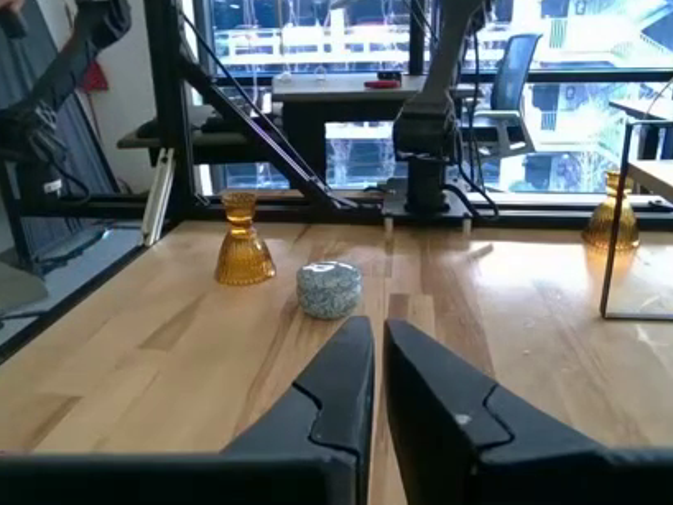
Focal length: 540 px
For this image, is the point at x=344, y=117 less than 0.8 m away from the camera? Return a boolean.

false

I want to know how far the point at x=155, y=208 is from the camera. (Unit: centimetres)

73.5 cm

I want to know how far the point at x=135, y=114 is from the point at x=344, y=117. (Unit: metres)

2.870 m

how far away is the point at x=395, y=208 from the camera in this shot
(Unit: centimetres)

75.8 cm

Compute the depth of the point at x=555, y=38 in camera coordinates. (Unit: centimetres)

341.5 cm

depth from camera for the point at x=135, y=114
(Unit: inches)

141.7 in

